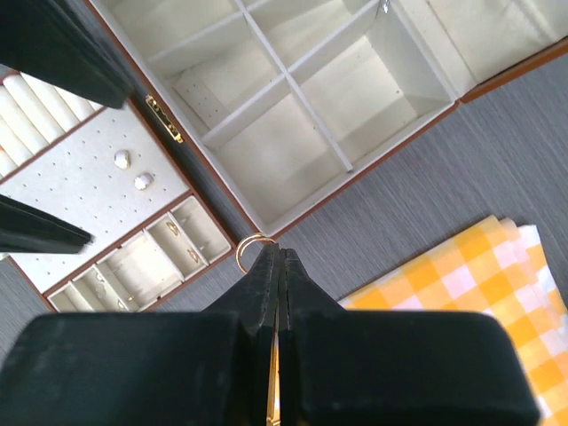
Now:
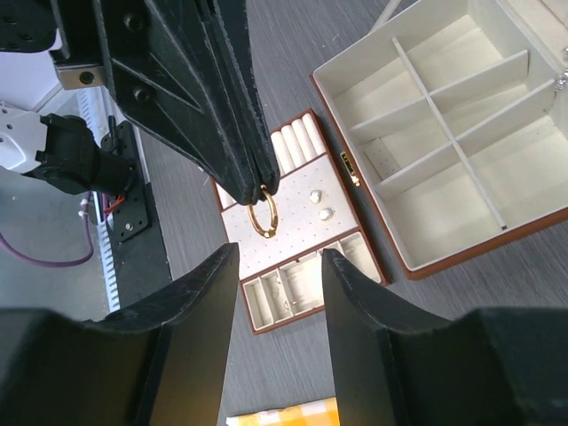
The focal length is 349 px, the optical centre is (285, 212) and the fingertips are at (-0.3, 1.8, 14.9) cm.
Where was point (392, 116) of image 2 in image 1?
[204, 40]
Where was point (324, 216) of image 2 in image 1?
[142, 184]
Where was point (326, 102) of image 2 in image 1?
[101, 17]
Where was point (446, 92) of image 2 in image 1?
[267, 7]
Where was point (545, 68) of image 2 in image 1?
out of view
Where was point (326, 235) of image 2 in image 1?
[150, 208]
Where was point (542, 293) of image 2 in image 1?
[377, 218]
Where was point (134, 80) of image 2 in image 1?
out of view
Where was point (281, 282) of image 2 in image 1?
[105, 279]
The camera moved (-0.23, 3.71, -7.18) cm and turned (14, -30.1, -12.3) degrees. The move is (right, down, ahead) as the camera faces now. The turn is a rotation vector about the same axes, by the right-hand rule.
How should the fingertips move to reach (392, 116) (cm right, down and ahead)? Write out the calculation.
Same point in image 1: (204, 40)
Lens distortion: small
With the camera's turn undone = (204, 40) rotated by (-14, 30.1, 12.3) degrees = (419, 140)
Parallax in x = 419 - 392 = 27 px
Pixels from centre = 419 - 285 = 134 px
Depth = (focal length * move right - pixels from centre * move ahead) / parallax = (349 * (-0.23) - 134 * (-7.18)) / 27 = (-80.27 - (-962.12)) / 27 = 881.85 / 27 = 32.7 cm
Right of the camera = (x - centre x) * depth / focal length = (392 - 285) * 32.7 / 349 = 10.0 cm
Down from the camera = (y - centre y) * depth / focal length = (116 - 212) * 32.7 / 349 = -9.0 cm
From the fingertips = (right, down, depth) - fingertips = (10.0, -9.0, 32.7) - (-0.3, 1.8, 14.9) = (10.3, -10.8, 17.8) cm
Between the fingers? no
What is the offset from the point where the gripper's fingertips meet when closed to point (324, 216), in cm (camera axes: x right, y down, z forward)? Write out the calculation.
Same point in image 1: (142, 184)
Lens distortion: small
With the camera's turn undone = (142, 184) rotated by (-14, 30.1, 12.3) degrees = (332, 261)
Parallax in y = 261 - 216 = 45 px
Pixels from centre = 261 - 212 = 49 px
Depth = (focal length * move down - pixels from centre * move ahead) / parallax = (349 * 3.71 - 49 * (-7.18)) / 45 = (1294.79 - (-351.82)) / 45 = 1646.61 / 45 = 36.6 cm
Right of the camera = (x - centre x) * depth / focal length = (324 - 285) * 36.6 / 349 = 4.1 cm
Down from the camera = (y - centre y) * depth / focal length = (216 - 212) * 36.6 / 349 = 0.4 cm
From the fingertips = (right, down, depth) - fingertips = (4.1, 0.4, 36.6) - (-0.3, 1.8, 14.9) = (4.4, -1.4, 21.7) cm
Between the fingers? no
